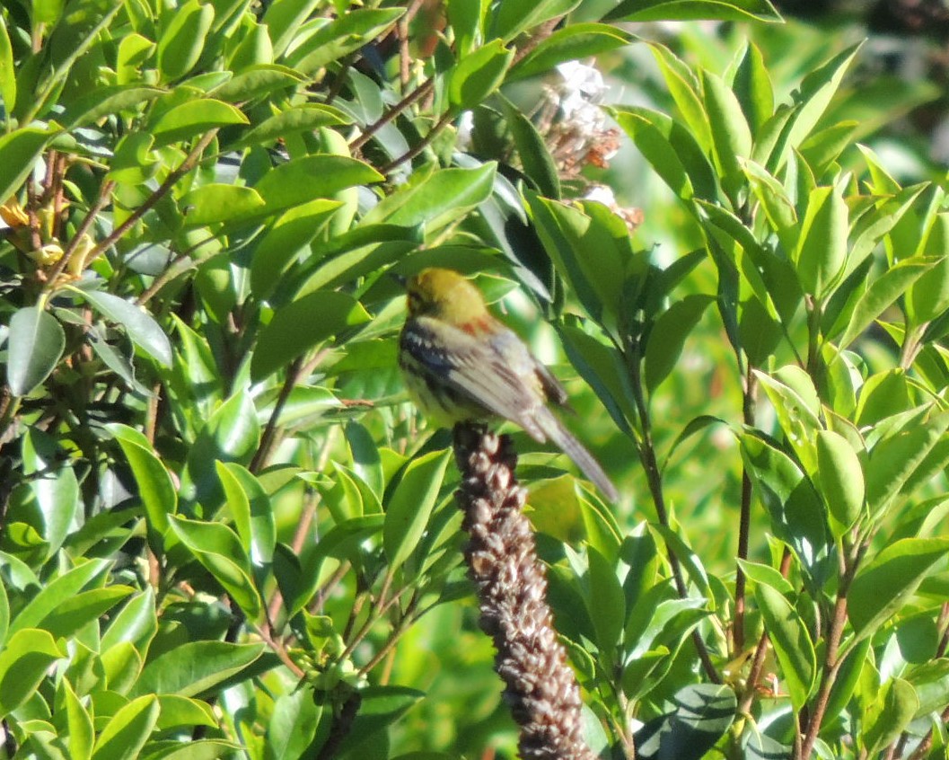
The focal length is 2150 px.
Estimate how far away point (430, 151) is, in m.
0.81
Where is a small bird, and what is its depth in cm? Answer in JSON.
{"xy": [480, 367], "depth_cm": 97.7}
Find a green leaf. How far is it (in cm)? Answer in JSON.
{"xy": [435, 198], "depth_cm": 74.7}
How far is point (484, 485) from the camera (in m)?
0.70
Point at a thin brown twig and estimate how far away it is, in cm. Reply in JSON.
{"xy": [156, 193], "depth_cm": 70.2}
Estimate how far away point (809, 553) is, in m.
0.71
